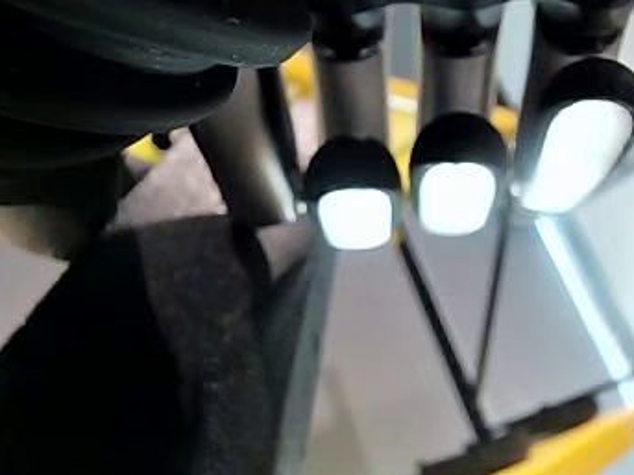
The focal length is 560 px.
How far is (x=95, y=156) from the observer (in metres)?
0.080

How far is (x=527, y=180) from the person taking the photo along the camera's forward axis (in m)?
0.115

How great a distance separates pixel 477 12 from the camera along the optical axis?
0.101m

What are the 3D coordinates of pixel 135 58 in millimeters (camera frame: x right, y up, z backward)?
(-22, 22, -70)

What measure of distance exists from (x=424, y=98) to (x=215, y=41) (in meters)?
0.067

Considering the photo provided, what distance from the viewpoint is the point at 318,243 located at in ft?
0.506

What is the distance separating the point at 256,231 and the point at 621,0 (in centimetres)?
9.9

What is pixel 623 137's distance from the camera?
9.8cm

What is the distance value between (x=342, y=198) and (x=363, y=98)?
0.074 ft

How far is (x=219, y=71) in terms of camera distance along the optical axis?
0.081 m

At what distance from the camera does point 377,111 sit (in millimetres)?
122

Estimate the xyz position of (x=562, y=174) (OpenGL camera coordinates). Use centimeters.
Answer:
(5.0, 1.3, -11.0)

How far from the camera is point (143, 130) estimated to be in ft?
0.258

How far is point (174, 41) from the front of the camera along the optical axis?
2.64 inches

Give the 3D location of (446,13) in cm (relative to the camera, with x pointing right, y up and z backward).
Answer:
(2.4, 4.2, -10.2)

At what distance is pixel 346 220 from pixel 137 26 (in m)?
0.067

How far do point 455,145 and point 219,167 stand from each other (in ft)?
0.161
